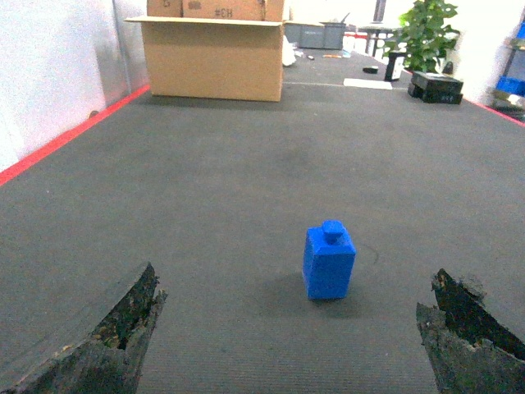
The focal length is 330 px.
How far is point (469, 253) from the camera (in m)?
0.466
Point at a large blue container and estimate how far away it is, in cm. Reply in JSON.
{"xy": [330, 252], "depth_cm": 34.7}
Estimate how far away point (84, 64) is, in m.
0.911
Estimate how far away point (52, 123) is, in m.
0.792
